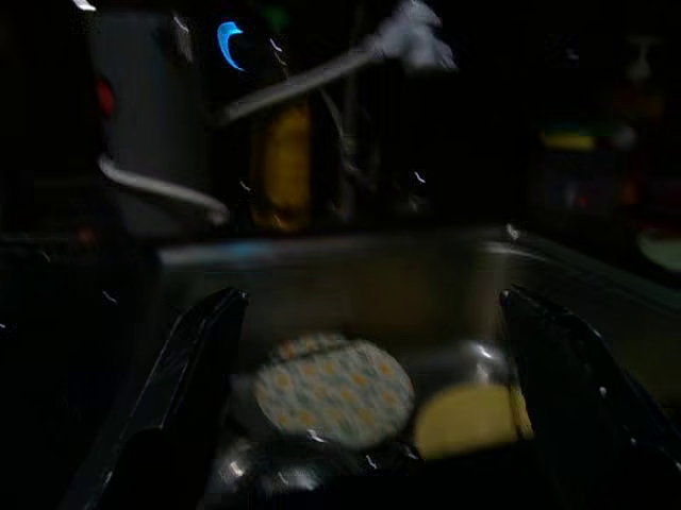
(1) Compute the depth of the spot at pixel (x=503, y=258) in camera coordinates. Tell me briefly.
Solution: About 64.1 cm from the camera.
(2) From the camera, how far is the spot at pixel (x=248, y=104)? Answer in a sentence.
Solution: The depth is 54.0 cm.
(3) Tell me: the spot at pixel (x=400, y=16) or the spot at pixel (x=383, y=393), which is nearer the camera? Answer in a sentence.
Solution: That would be the spot at pixel (x=400, y=16).
